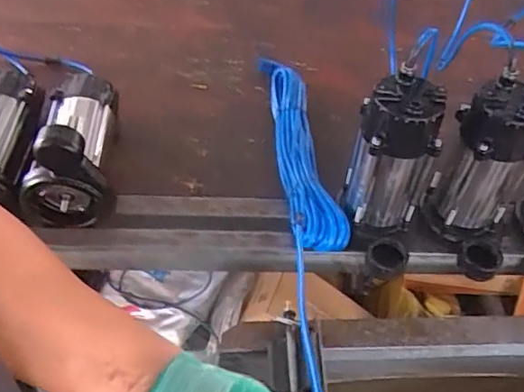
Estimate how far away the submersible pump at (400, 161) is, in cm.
70.6
